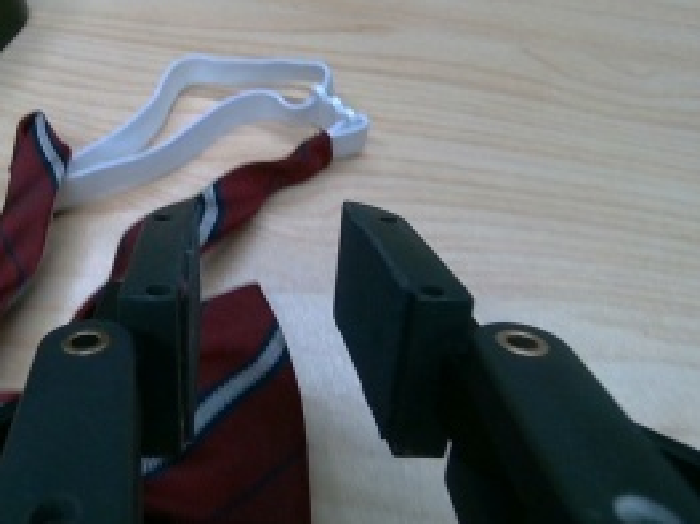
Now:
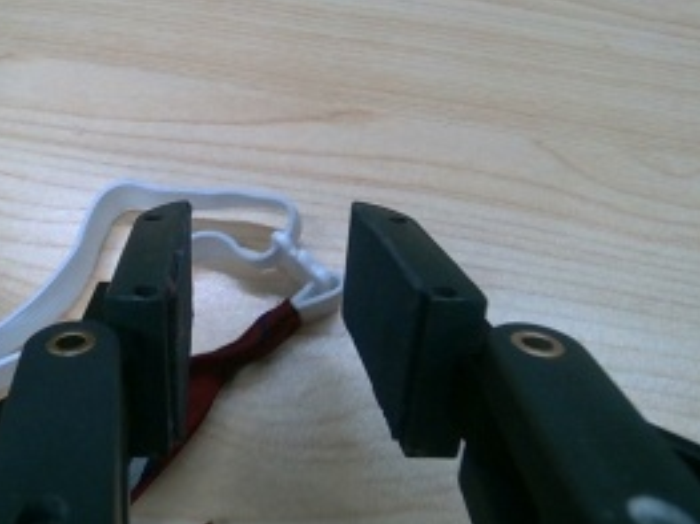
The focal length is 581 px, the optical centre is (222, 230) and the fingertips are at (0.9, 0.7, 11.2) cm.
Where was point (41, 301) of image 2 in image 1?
[122, 135]
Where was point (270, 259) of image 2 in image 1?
[309, 106]
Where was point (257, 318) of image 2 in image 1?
[301, 143]
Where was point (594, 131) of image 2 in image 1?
[571, 44]
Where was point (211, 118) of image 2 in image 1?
[260, 27]
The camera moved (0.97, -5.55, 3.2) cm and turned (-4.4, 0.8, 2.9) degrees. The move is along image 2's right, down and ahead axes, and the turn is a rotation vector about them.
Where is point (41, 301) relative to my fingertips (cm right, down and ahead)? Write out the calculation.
In image 1: (122, 135)
Lens distortion: small
Corrected for the turn = (122, 135) rotated by (4.4, -0.8, -2.9) degrees = (106, 94)
Shift in y = 94 - 301 = -207 px
Pixels from centre = 94 - 230 = -136 px
Depth = (focal length · move down - pixels from centre · move ahead) / shift = (581 · (-5.55) - (-136) · 3.2) / (-207) = (-3224.55 - (-435.2)) / (-207) = -2789.35 / (-207) = 13.5 cm
Right of the camera = (x - centre x) · depth / focal length = (41 - 222) · 13.5 / 581 = -4.2 cm
Down from the camera = (y - centre y) · depth / focal length = (301 - 230) · 13.5 / 581 = 1.6 cm
Offset = (right, down, depth) - fingertips = (-4.2, 1.6, 13.5) - (0.9, 0.7, 11.2) = (-5.1, 0.9, 2.3) cm
Is that point where the fingertips would close? no
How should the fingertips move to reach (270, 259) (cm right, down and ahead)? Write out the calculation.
In image 1: (309, 106)
Lens distortion: small
Corrected for the turn = (309, 106) rotated by (4.4, -0.8, -2.9) degrees = (295, 55)
Shift in y = 55 - 259 = -204 px
Pixels from centre = 55 - 230 = -175 px
Depth = (focal length · move down - pixels from centre · move ahead) / shift = (581 · (-5.55) - (-175) · 3.2) / (-204) = (-3224.55 - (-560)) / (-204) = -2664.55 / (-204) = 13.1 cm
Right of the camera = (x - centre x) · depth / focal length = (270 - 222) · 13.1 / 581 = 1.1 cm
Down from the camera = (y - centre y) · depth / focal length = (259 - 230) · 13.1 / 581 = 0.7 cm
Offset = (right, down, depth) - fingertips = (1.1, 0.7, 13.1) - (0.9, 0.7, 11.2) = (0.2, 0.0, 1.9) cm
Is that point where the fingertips would close? no
